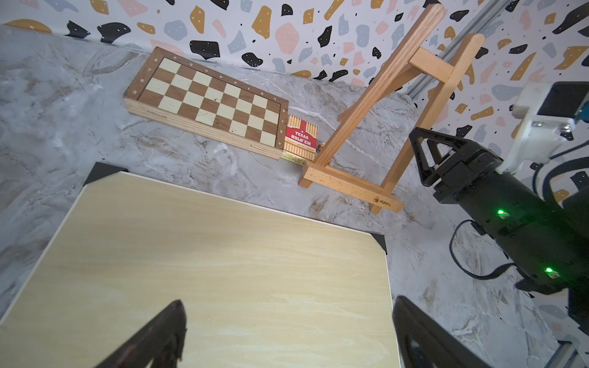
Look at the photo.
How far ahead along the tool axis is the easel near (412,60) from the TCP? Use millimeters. 238mm
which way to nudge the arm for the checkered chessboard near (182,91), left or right Left
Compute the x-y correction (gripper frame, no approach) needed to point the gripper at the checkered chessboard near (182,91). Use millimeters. Left: 169mm, then up: 73mm
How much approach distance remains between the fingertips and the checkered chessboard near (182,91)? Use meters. 0.292m
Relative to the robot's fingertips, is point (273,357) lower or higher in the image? Lower
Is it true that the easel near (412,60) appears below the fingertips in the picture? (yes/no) No
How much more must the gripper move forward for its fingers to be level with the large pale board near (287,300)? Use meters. 0.124m
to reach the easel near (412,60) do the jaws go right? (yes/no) Yes
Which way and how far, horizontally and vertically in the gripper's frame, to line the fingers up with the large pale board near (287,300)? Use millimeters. Left: 5mm, then down: 161mm
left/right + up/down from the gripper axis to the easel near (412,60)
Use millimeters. Right: 152mm, then up: 108mm
